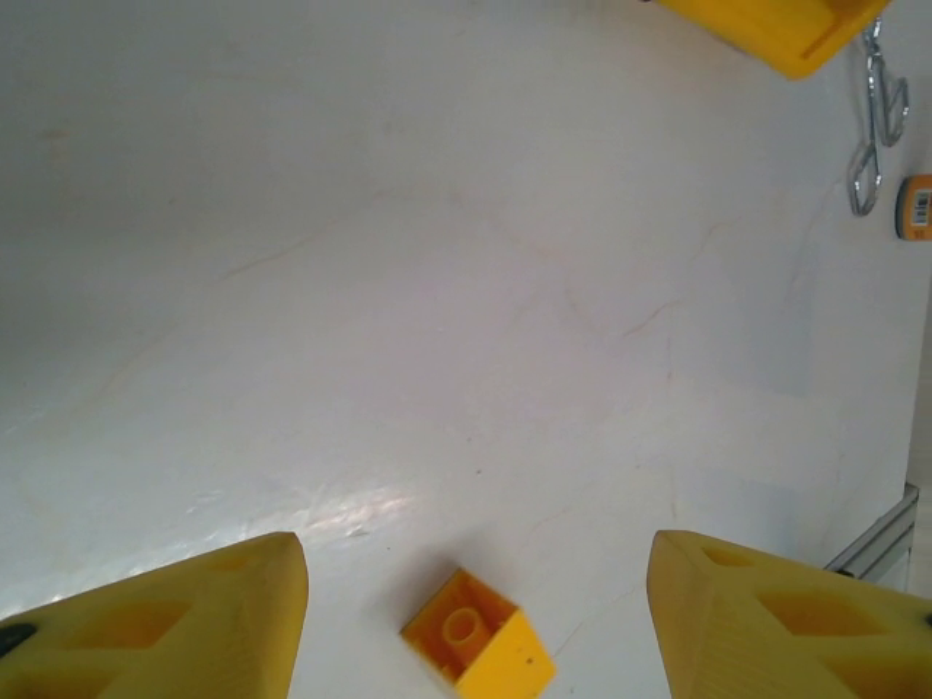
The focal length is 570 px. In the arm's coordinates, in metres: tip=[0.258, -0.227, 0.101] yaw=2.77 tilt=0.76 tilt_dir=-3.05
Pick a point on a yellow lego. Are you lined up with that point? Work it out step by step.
Yellow lego: at (471, 634)
Spot straight below the gripper: (276, 446)
Gap right in the picture ≈ 0.052 m
Gap up in the picture ≈ -0.070 m
Picture right, in the arm's axes = (cos(yaw), sin(yaw)) = (cos(2.77), sin(2.77)) = (-0.932, 0.363)
Picture up, in the arm's axes = (-sin(yaw), cos(yaw)) = (-0.363, -0.932)
Move = gap right * picture right + gap up * picture up = 0.052 * (-0.932, 0.363) + (-0.070) * (-0.363, -0.932) = (-0.023, 0.084) m
Target = tip + move = (0.258, -0.227) + (-0.023, 0.084) = (0.235, -0.143) m
Length of the move = sqrt((-0.023)^2 + 0.084^2) = 0.087 m
Lined up (within 0.02 m)? 0.087 >= 0.02, so no
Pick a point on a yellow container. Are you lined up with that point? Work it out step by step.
Yellow container: at (794, 35)
Spot straight below the gripper: (276, 446)
Gap right in the picture ≈ 0.213 m
Gap up in the picture ≈ 0.144 m
Picture right, in the arm's axes = (cos(yaw), sin(yaw)) = (cos(2.77), sin(2.77)) = (-0.932, 0.363)
Picture up, in the arm's axes = (-sin(yaw), cos(yaw)) = (-0.363, -0.932)
Move = gap right * picture right + gap up * picture up = 0.213 * (-0.932, 0.363) + 0.144 * (-0.363, -0.932) = (-0.251, -0.057) m
Target = tip + move = (0.258, -0.227) + (-0.251, -0.057) = (0.007, -0.284) m
Length of the move = sqrt((-0.251)^2 + (-0.057)^2) = 0.257 m
Lined up (within 0.02 m)? 0.257 >= 0.02, so no
